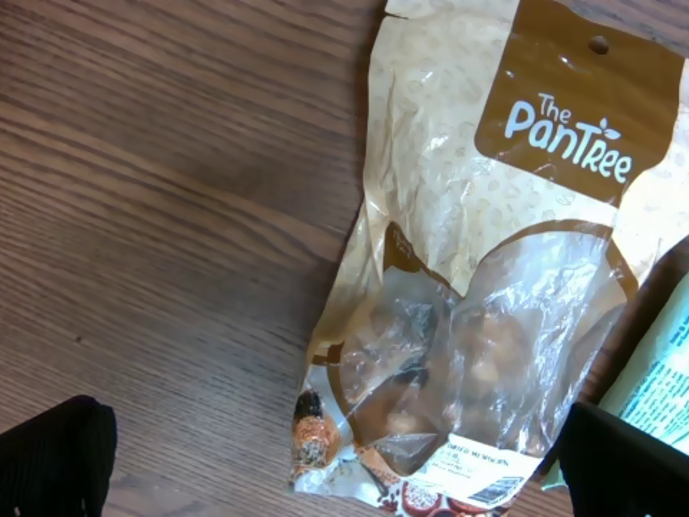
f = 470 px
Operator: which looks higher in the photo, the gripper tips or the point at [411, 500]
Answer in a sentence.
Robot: In the photo, the gripper tips appear higher than the point at [411, 500].
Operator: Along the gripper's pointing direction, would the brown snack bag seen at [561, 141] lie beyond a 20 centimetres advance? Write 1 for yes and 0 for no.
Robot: 0
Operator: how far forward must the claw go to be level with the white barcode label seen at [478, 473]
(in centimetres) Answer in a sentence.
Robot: The white barcode label seen at [478, 473] lies ahead of the gripper tips, along the gripper axis, by 6.0 centimetres.
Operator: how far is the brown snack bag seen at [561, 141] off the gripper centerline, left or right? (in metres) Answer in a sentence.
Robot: Measured sideways from the fingers, the position of the brown snack bag seen at [561, 141] is 0.081 metres to the right.
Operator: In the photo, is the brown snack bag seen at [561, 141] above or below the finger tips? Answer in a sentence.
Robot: The brown snack bag seen at [561, 141] appears above the finger tips in the photo.
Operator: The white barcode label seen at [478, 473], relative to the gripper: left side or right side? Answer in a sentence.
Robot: With the gripper as reference, the white barcode label seen at [478, 473] sits to the right.
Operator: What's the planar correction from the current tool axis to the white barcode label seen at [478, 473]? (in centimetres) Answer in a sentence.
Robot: The in-plane displacement from the gripper axis to the white barcode label seen at [478, 473] amounts to 6.1 centimetres to the right and 8.8 centimetres down.
